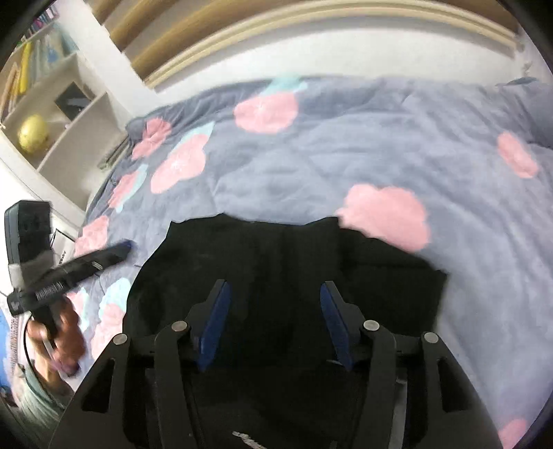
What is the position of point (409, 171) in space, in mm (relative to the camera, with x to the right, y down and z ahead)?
(231, -104, 300)

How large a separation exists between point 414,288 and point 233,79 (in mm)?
765

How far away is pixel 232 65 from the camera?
0.53 m

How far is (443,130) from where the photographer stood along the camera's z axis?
29.3cm

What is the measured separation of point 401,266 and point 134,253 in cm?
54.8

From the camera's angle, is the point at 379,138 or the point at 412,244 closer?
the point at 412,244

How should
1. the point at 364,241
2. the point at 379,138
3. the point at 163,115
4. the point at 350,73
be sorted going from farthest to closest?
the point at 163,115, the point at 350,73, the point at 379,138, the point at 364,241

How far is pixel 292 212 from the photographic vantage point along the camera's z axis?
360 millimetres

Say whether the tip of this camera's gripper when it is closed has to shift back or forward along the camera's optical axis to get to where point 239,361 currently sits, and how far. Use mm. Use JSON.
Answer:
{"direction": "forward", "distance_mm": 86}

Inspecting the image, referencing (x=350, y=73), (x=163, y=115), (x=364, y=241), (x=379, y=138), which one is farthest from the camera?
(x=163, y=115)

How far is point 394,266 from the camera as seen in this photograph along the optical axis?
229 mm

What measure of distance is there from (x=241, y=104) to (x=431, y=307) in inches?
26.96

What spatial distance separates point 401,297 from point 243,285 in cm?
19.4

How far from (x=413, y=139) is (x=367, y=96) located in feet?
0.55

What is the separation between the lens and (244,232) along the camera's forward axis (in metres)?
0.32

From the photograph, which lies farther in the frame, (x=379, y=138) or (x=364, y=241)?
(x=379, y=138)

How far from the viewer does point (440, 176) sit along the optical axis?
26.9 centimetres

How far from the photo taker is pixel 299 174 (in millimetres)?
391

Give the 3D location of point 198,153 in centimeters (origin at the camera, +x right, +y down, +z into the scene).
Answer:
(-21.6, -22.3, 54.7)

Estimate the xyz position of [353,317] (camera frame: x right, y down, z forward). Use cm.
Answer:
(3.4, 3.7, 8.2)

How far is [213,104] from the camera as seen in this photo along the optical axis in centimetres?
62.5

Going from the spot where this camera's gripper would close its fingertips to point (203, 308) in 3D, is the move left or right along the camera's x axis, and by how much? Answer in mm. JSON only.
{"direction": "left", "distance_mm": 34}

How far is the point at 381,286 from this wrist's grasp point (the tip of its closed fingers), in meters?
0.15

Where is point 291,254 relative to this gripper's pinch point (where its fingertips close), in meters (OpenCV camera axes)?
(0.021, -0.008, 0.148)

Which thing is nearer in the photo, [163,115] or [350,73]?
[350,73]

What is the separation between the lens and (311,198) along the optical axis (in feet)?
1.19

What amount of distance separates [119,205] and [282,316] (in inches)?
28.36
